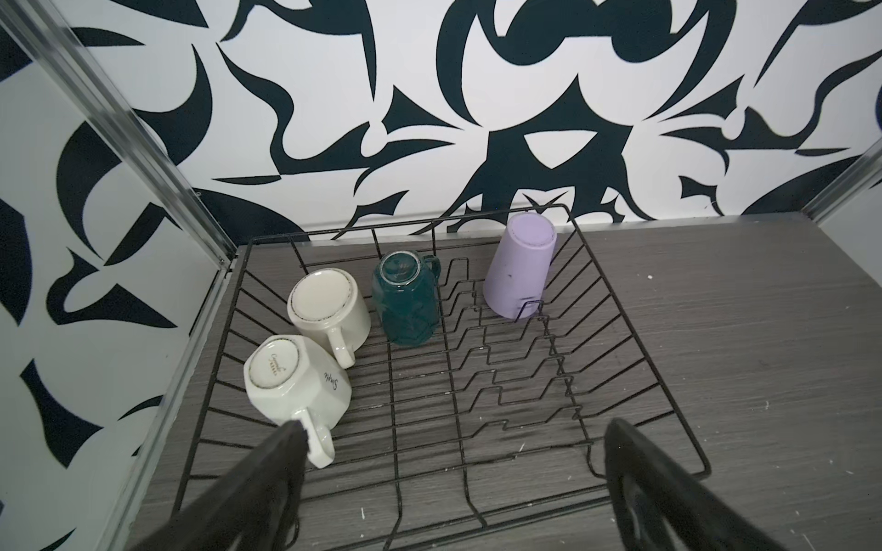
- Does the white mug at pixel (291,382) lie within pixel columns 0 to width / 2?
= yes
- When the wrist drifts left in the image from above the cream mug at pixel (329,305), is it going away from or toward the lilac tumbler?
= away from
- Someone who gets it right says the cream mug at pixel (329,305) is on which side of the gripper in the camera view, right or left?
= left
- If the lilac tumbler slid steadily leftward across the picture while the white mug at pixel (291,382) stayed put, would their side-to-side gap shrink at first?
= yes
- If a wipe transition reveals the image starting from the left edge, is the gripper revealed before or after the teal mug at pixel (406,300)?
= after
